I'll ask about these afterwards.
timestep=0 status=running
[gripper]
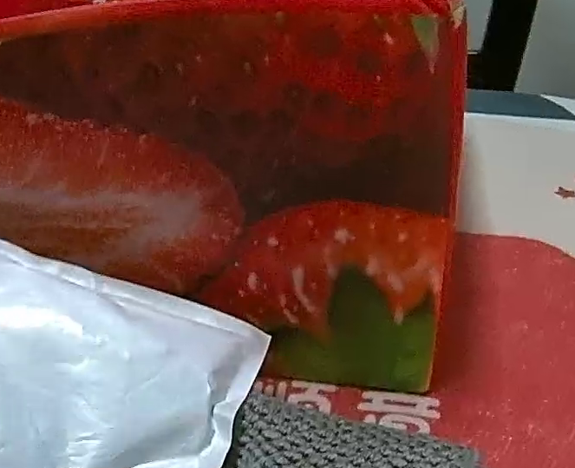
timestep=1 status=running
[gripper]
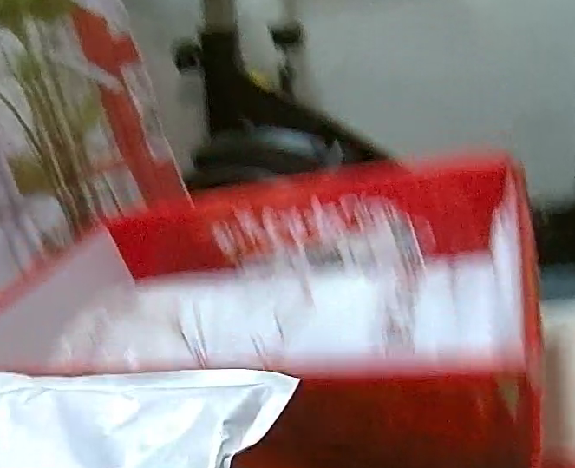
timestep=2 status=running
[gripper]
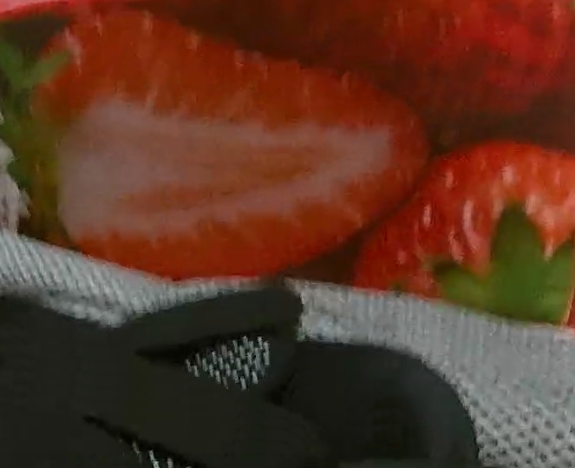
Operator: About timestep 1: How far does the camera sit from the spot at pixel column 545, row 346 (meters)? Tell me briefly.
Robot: Looks like 0.401 meters.
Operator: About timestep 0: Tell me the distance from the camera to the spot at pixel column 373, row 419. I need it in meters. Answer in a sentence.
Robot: I'd say 0.198 meters.
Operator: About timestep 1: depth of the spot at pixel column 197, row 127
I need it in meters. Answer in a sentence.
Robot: It's 1.047 meters away.
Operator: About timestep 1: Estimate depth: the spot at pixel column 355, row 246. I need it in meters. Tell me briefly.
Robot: Roughly 0.413 meters.
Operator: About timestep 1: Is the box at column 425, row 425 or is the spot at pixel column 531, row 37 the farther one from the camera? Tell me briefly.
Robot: Probably the spot at pixel column 531, row 37.
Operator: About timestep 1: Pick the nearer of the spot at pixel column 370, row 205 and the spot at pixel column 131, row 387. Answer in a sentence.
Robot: The spot at pixel column 131, row 387 is nearer.
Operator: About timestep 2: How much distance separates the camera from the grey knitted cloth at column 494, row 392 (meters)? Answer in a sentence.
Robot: Its depth is about 0.161 meters.
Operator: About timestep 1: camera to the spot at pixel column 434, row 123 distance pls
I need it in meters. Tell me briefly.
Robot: Approximately 1.162 meters.
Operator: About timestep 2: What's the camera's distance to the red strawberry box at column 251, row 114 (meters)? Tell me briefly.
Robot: Around 0.220 meters.
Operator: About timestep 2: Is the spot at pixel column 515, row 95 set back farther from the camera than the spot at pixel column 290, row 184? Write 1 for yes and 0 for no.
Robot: 0
